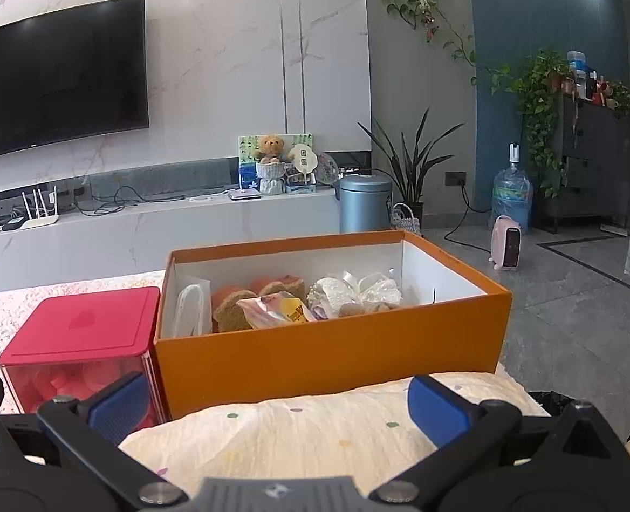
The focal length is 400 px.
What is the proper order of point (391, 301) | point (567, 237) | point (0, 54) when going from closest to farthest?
1. point (391, 301)
2. point (0, 54)
3. point (567, 237)

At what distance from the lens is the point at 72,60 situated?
1.473 meters

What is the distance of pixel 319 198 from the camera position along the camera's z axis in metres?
1.874

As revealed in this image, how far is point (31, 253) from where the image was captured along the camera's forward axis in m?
1.532

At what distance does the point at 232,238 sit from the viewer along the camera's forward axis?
71.34 inches

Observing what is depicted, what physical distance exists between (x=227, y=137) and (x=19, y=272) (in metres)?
1.223

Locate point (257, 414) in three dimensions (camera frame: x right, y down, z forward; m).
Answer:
(-0.028, 0.079, 0.189)

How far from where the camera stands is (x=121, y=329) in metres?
0.247

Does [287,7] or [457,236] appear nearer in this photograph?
[287,7]

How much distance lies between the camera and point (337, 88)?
6.539 ft

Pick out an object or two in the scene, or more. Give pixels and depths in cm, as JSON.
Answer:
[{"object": "cream cushion", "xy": [314, 440], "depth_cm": 17.3}, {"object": "open orange box", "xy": [330, 348], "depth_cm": 27.2}]

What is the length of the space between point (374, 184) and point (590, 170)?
69.54 inches

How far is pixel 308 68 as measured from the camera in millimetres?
1919

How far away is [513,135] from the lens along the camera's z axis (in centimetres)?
233.8

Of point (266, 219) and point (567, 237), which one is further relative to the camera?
point (567, 237)

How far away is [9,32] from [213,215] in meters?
1.443

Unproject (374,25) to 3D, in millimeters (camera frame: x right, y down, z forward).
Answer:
(346, -1278, 1963)

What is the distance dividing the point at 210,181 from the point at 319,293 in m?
1.657
